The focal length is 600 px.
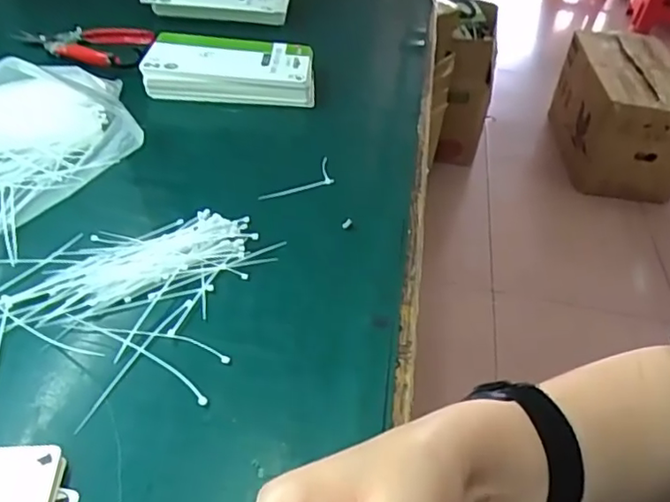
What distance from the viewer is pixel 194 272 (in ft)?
1.49

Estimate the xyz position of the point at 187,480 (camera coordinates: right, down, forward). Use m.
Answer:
(-0.082, 0.127, 0.336)

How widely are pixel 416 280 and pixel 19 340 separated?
0.941 ft

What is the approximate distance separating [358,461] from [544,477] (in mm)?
94

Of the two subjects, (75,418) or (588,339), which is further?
(588,339)

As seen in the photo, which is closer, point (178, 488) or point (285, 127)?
point (178, 488)

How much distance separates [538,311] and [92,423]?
1.37m

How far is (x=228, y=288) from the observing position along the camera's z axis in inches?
17.67

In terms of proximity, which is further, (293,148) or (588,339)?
(588,339)

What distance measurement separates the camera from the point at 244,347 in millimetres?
406

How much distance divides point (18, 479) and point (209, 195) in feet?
0.88

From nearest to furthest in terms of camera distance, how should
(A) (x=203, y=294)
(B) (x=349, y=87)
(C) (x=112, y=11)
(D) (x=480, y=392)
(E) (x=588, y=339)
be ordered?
(D) (x=480, y=392) < (A) (x=203, y=294) < (B) (x=349, y=87) < (C) (x=112, y=11) < (E) (x=588, y=339)

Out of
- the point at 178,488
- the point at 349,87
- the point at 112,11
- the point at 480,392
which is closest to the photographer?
the point at 480,392

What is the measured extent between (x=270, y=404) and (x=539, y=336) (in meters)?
1.34

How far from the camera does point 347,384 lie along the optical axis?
0.39 metres

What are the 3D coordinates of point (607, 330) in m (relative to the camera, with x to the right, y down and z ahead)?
(0.718, 0.211, 1.593)

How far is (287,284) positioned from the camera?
0.45 metres

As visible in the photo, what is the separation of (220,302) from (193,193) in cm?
12.8

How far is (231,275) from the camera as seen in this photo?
0.46 meters

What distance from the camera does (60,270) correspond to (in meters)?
0.45

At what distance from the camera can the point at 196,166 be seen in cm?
57.2

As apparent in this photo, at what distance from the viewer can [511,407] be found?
0.930 ft

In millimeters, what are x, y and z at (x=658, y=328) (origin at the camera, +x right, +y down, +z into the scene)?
(870, 208, 1629)
